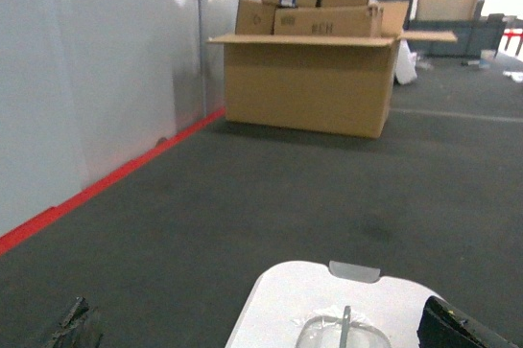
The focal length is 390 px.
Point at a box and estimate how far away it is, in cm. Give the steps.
Pixel: (344, 21)
Opposite edges: (275, 20), (381, 20)
Size in the image = 381 - 275 = 106 px
Actual size ≈ 27.3 cm
Distance = focal length · actual size / size in the image = 390 · 27.3 / 106 = 100.4 cm
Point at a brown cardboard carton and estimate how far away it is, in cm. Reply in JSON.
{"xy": [346, 1], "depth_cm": 97.5}
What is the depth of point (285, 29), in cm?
104.5
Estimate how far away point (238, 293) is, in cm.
50.3
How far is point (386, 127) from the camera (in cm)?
113.2
